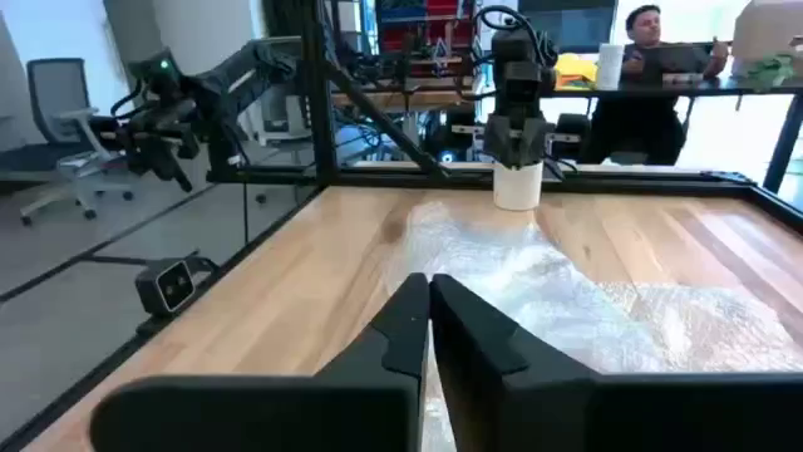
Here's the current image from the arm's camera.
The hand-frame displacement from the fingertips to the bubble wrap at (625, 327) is 208 mm right, 171 mm down and 236 mm forward.
